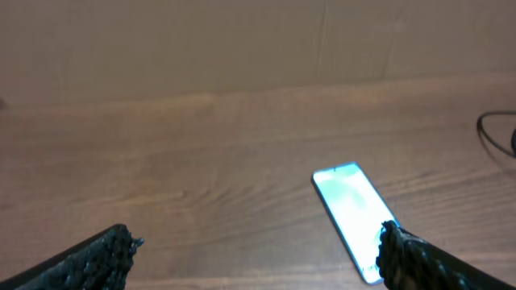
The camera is 32.2 cm above the work surface.
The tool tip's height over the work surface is 22.9 cm.
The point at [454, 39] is 7.2 cm above the work surface.
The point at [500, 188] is 0.0 cm above the work surface.
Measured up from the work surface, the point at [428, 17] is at 11.9 cm.
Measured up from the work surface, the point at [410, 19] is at 11.8 cm.
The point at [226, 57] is 7.1 cm above the work surface.
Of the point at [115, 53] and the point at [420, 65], the point at [115, 53] is higher.
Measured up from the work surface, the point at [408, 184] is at 0.0 cm.
